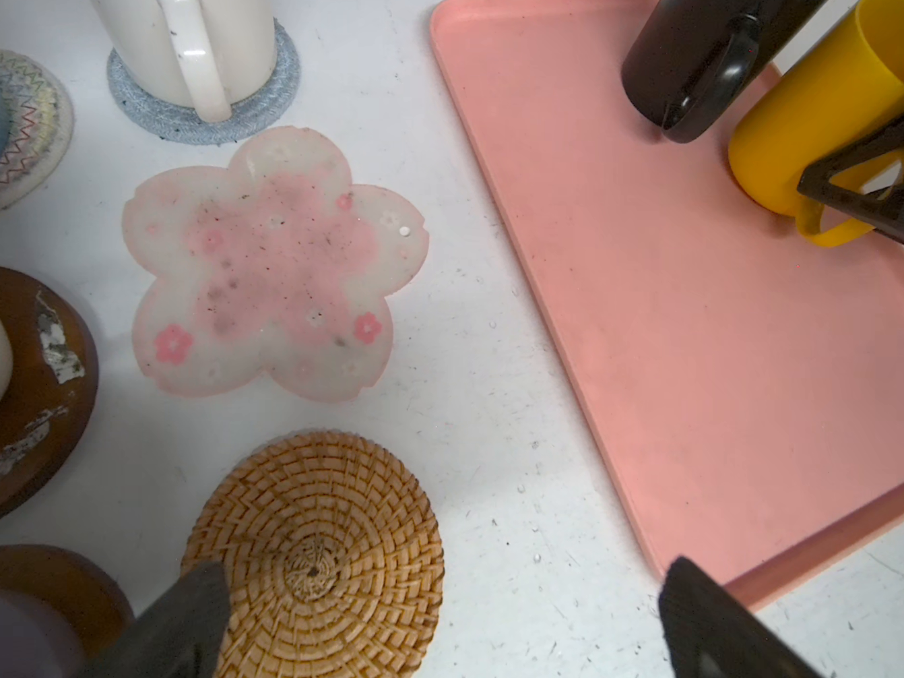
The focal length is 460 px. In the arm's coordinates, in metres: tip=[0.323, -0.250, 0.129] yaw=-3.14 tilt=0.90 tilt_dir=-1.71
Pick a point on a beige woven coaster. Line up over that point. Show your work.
Beige woven coaster: pixel (316, 524)
Spot straight below the gripper: (389, 558)
Offset right in the image ≈ -0.032 m
Offset up in the image ≈ 0.013 m
Image right, in the arm's axes = (cos(yaw), sin(yaw)) = (cos(-3.14), sin(-3.14)) = (-1.000, -0.002)
Image up, in the arm's axes = (-sin(yaw), cos(yaw)) = (0.002, -1.000)
Move = offset right × image right + offset up × image up = -0.032 × (-1.000, -0.002) + 0.013 × (0.002, -1.000) = (0.032, -0.013) m
Target = tip + move = (0.323, -0.250) + (0.032, -0.013) = (0.355, -0.263) m
Length of the move = √(0.032² + (-0.013)²) = 0.035 m
Lined up before the move (within 0.02 m)? 0.035 ≥ 0.02, so no
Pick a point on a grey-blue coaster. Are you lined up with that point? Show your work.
Grey-blue coaster: pixel (163, 117)
Spot straight below the gripper: (389, 558)
Offset right in the image ≈ -0.136 m
Offset up in the image ≈ 0.208 m
Image right, in the arm's axes = (cos(yaw), sin(yaw)) = (cos(-3.14), sin(-3.14)) = (-1.000, -0.002)
Image up, in the arm's axes = (-sin(yaw), cos(yaw)) = (0.002, -1.000)
Move = offset right × image right + offset up × image up = -0.136 × (-1.000, -0.002) + 0.208 × (0.002, -1.000) = (0.136, -0.208) m
Target = tip + move = (0.323, -0.250) + (0.136, -0.208) = (0.459, -0.458) m
Length of the move = √(0.136² + (-0.208)²) = 0.249 m
Lined up (within 0.02 m)? 0.249 ≥ 0.02, so no
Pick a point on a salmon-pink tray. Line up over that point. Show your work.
Salmon-pink tray: pixel (791, 401)
Spot straight below the gripper: (389, 558)
Offset right in the image ≈ 0.230 m
Offset up in the image ≈ 0.075 m
Image right, in the arm's axes = (cos(yaw), sin(yaw)) = (cos(-3.14), sin(-3.14)) = (-1.000, -0.002)
Image up, in the arm's axes = (-sin(yaw), cos(yaw)) = (0.002, -1.000)
Move = offset right × image right + offset up × image up = 0.230 × (-1.000, -0.002) + 0.075 × (0.002, -1.000) = (-0.230, -0.075) m
Target = tip + move = (0.323, -0.250) + (-0.230, -0.075) = (0.093, -0.325) m
Length of the move = √((-0.230)² + (-0.075)²) = 0.242 m
Lined up before the move (within 0.02 m)? 0.242 ≥ 0.02, so no
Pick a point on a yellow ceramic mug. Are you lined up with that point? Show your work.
Yellow ceramic mug: pixel (895, 50)
Spot straight below the gripper: (389, 558)
Offset right in the image ≈ 0.277 m
Offset up in the image ≈ 0.251 m
Image right, in the arm's axes = (cos(yaw), sin(yaw)) = (cos(-3.14), sin(-3.14)) = (-1.000, -0.002)
Image up, in the arm's axes = (-sin(yaw), cos(yaw)) = (0.002, -1.000)
Move = offset right × image right + offset up × image up = 0.277 × (-1.000, -0.002) + 0.251 × (0.002, -1.000) = (-0.276, -0.252) m
Target = tip + move = (0.323, -0.250) + (-0.276, -0.252) = (0.047, -0.502) m
Length of the move = √((-0.276)² + (-0.252)²) = 0.374 m
Lined up (within 0.02 m)? 0.374 ≥ 0.02, so no
